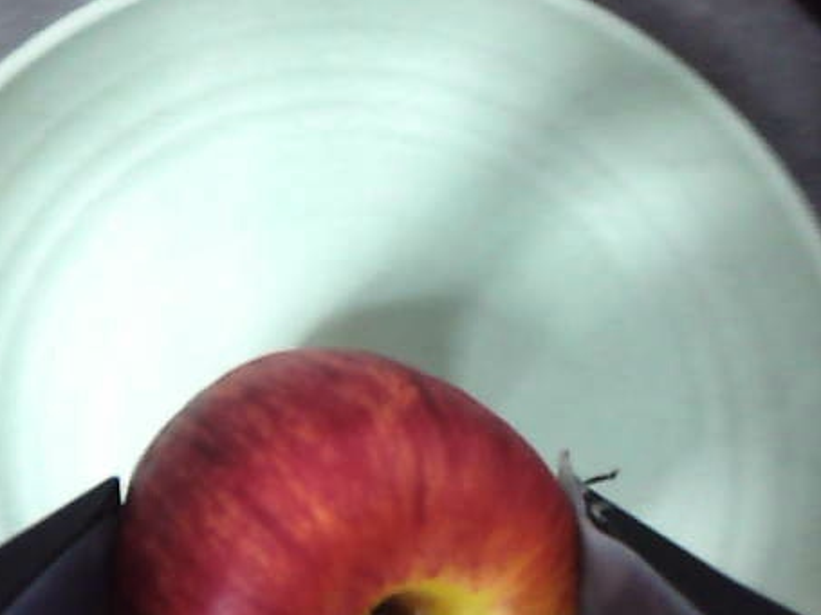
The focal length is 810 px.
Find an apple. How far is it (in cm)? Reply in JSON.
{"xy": [343, 540], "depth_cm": 9.7}
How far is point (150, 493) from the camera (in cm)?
10.7
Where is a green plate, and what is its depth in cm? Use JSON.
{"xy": [408, 152], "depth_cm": 17.4}
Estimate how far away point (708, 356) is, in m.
0.170
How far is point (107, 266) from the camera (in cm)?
17.5
